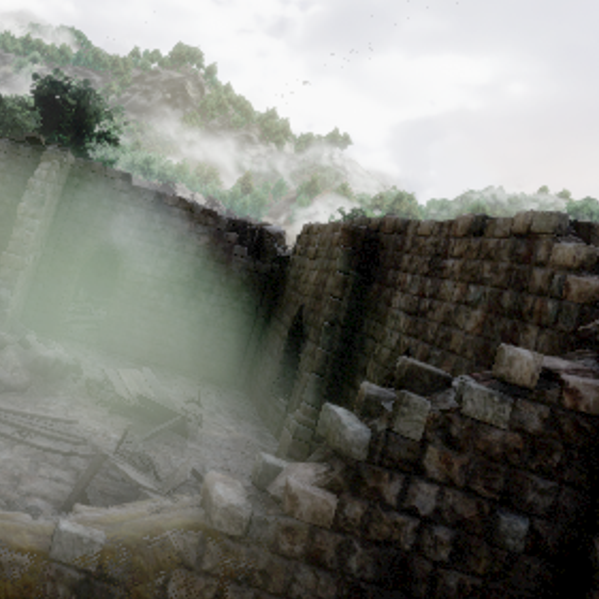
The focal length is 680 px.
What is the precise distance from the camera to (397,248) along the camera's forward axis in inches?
646

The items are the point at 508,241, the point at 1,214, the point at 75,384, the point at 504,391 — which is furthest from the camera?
the point at 1,214

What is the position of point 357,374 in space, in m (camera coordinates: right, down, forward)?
(1.20, 1.63, 17.01)

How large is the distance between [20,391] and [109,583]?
36.4 ft

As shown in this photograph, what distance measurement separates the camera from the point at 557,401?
858 cm

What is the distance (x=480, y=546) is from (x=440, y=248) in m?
6.91

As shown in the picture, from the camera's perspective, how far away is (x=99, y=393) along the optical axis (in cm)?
1975

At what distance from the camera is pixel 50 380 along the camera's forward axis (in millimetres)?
18827

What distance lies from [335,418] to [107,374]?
13.4 meters

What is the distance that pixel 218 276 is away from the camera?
27.2m

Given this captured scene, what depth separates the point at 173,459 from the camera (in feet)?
54.5

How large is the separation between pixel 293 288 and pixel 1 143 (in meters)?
12.6

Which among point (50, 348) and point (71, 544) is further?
point (50, 348)

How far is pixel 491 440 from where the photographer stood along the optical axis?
27.8 feet

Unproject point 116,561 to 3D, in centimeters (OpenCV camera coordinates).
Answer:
(-202, 278, 765)

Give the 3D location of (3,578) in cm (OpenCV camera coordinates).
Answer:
(-317, 294, 735)

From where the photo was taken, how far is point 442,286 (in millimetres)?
13841

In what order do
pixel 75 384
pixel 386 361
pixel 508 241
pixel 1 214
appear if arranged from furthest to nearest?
1. pixel 1 214
2. pixel 75 384
3. pixel 386 361
4. pixel 508 241

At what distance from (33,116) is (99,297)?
15.1 m

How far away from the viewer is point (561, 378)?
8601 millimetres

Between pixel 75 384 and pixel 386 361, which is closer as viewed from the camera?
pixel 386 361

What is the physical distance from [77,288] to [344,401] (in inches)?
866

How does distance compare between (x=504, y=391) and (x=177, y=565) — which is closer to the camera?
(x=177, y=565)
